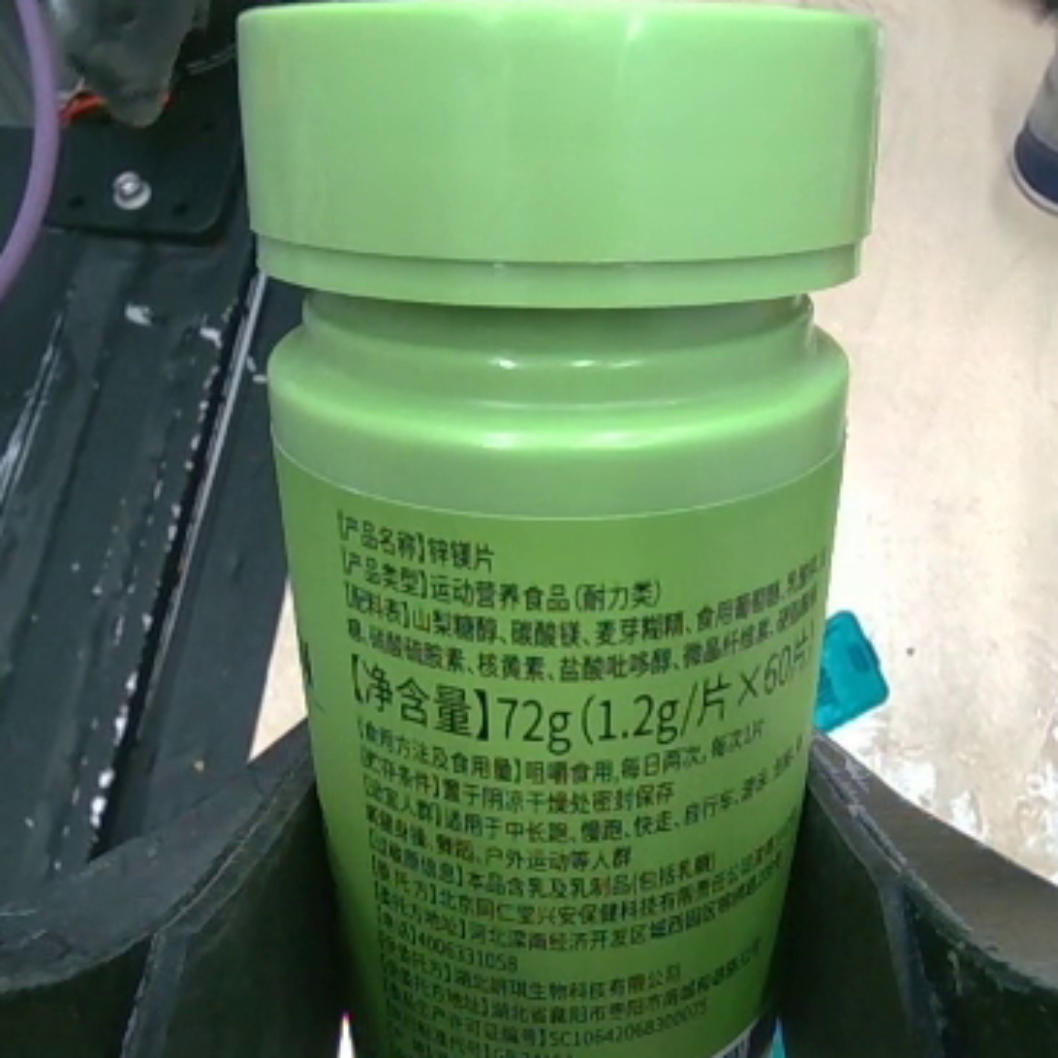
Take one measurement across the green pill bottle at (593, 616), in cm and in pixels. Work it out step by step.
Actual size ≈ 4.5 cm
Endpoints: (297, 616), (824, 616)
Size in pixels = 824 − 297 = 527 px
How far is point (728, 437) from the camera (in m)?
0.082
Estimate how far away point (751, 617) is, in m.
0.091
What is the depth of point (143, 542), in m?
0.382
